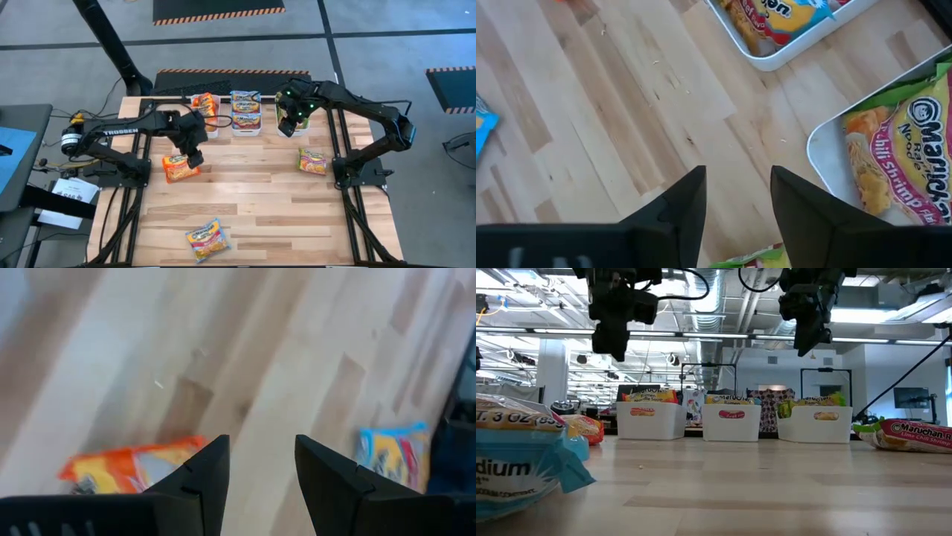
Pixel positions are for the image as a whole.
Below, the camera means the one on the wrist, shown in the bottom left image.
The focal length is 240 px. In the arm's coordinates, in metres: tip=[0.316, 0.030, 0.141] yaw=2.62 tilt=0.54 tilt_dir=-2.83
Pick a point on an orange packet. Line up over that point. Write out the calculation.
Orange packet: at (126, 470)
Going straight down, the gripper lands at: (197, 428)
Error right in the picture ≈ -0.062 m
Error up in the picture ≈ -0.030 m
Picture right, in the arm's axes = (cos(yaw), sin(yaw)) = (cos(2.62), sin(2.62)) = (-0.867, 0.498)
Picture up, in the arm's axes = (-sin(yaw), cos(yaw)) = (-0.498, -0.867)
Move = error right · picture right + error up · picture up = -0.062 · (-0.867, 0.498) + (-0.030) · (-0.498, -0.867) = (0.069, -0.005) m
Goal = tip + move = (0.316, 0.030) + (0.069, -0.005) = (0.385, 0.025) m
Distance to move = √(0.069² + (-0.005)²) = 0.069 m
Lined up to begin with (within 0.02 m)? 0.069 ≥ 0.02, so no
